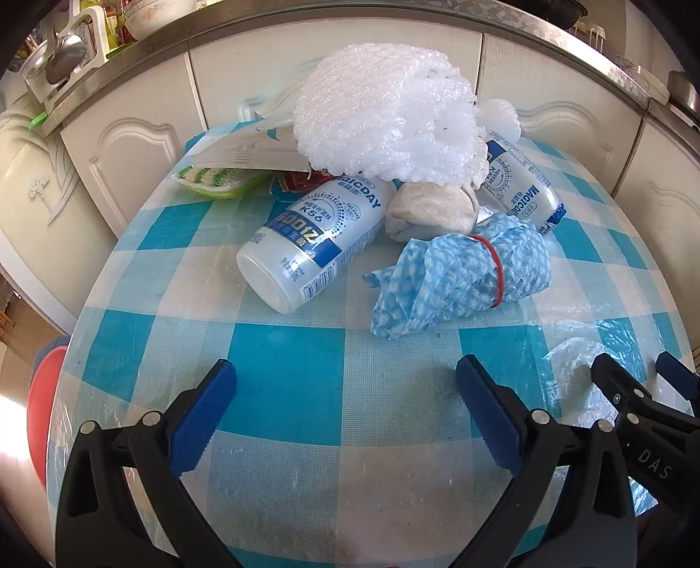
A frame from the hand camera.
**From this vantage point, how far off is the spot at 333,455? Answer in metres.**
0.09 metres

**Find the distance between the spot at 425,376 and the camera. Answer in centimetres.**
11 centimetres

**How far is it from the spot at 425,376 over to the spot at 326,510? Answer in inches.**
3 inches

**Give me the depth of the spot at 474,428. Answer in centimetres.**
10 centimetres

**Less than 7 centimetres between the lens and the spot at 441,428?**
nope

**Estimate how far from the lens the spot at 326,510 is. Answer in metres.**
0.08 metres

